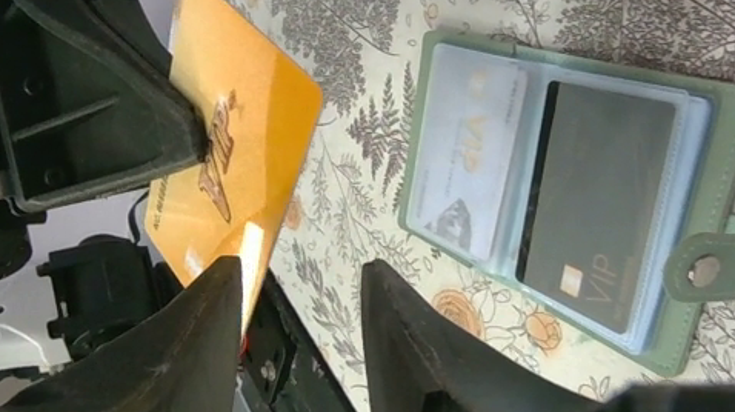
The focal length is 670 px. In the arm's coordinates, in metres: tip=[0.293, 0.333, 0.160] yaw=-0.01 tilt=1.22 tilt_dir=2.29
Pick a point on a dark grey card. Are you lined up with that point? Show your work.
Dark grey card: at (601, 203)
Going straight down, the gripper lands at: (686, 220)
Gap right in the picture ~ -0.031 m
Gap up in the picture ~ 0.002 m
Picture right, in the arm's axes = (cos(yaw), sin(yaw)) = (cos(-0.01), sin(-0.01)) = (1.000, -0.010)
Picture up, in the arm's axes = (-sin(yaw), cos(yaw)) = (0.010, 1.000)
Move = gap right * picture right + gap up * picture up = -0.031 * (1.000, -0.010) + 0.002 * (0.010, 1.000) = (-0.031, 0.002) m
Target = tip + move = (0.293, 0.333) + (-0.031, 0.002) = (0.262, 0.335) m
Distance to move = sqrt((-0.031)**2 + 0.002**2) = 0.031 m
Lined up (within 0.02 m)? 0.031 >= 0.02, so no
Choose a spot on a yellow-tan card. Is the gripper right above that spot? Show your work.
Yellow-tan card: at (237, 151)
Going straight down, the gripper lands at: (686, 220)
Gap right in the picture ~ -0.014 m
Gap up in the picture ~ 0.026 m
Picture right, in the arm's axes = (cos(yaw), sin(yaw)) = (cos(-0.01), sin(-0.01)) = (1.000, -0.010)
Picture up, in the arm's axes = (-sin(yaw), cos(yaw)) = (0.010, 1.000)
Move = gap right * picture right + gap up * picture up = -0.014 * (1.000, -0.010) + 0.026 * (0.010, 1.000) = (-0.014, 0.026) m
Target = tip + move = (0.293, 0.333) + (-0.014, 0.026) = (0.279, 0.359) m
Distance to move = sqrt((-0.014)**2 + 0.026**2) = 0.030 m
Lined up (within 0.02 m)? 0.030 >= 0.02, so no
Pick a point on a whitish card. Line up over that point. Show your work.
Whitish card: at (469, 157)
Going straight down, the gripper lands at: (686, 220)
Gap right in the picture ~ -0.100 m
Gap up in the picture ~ 0.016 m
Picture right, in the arm's axes = (cos(yaw), sin(yaw)) = (cos(-0.01), sin(-0.01)) = (1.000, -0.010)
Picture up, in the arm's axes = (-sin(yaw), cos(yaw)) = (0.010, 1.000)
Move = gap right * picture right + gap up * picture up = -0.100 * (1.000, -0.010) + 0.016 * (0.010, 1.000) = (-0.100, 0.017) m
Target = tip + move = (0.293, 0.333) + (-0.100, 0.017) = (0.193, 0.350) m
Distance to move = sqrt((-0.100)**2 + 0.017**2) = 0.101 m
Already lined up (within 0.02 m)? 0.101 >= 0.02, so no
